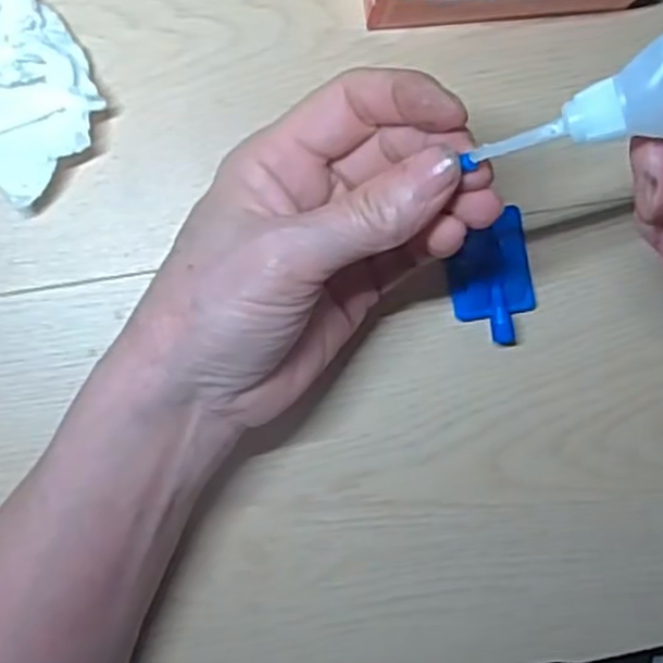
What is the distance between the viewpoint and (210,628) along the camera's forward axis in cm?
35.0

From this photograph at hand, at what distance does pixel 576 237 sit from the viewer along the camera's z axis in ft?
1.19

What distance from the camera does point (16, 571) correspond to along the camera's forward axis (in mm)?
287

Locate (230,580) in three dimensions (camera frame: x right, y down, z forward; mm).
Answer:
(-41, 103, 352)

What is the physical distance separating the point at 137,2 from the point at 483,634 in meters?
0.30

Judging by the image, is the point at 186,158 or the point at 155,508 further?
the point at 186,158

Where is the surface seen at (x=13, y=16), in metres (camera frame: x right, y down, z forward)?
(-0.122, -0.121, 0.332)

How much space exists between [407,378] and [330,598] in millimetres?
97

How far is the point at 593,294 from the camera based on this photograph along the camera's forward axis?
362 mm

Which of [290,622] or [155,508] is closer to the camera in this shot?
[155,508]

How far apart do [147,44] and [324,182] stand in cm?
11.4

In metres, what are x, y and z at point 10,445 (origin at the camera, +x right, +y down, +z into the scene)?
(-0.129, 0.046, 0.346)

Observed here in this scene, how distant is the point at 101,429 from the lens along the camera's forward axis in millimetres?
285

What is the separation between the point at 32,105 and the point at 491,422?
8.96 inches

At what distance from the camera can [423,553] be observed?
0.36m

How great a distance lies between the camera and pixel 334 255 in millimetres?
267

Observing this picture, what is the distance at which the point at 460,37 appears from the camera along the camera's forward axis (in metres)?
0.36

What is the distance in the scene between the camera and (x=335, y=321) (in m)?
0.31

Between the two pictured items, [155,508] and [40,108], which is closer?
[155,508]

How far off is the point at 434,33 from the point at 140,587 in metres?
0.26

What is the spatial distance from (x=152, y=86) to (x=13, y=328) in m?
0.11
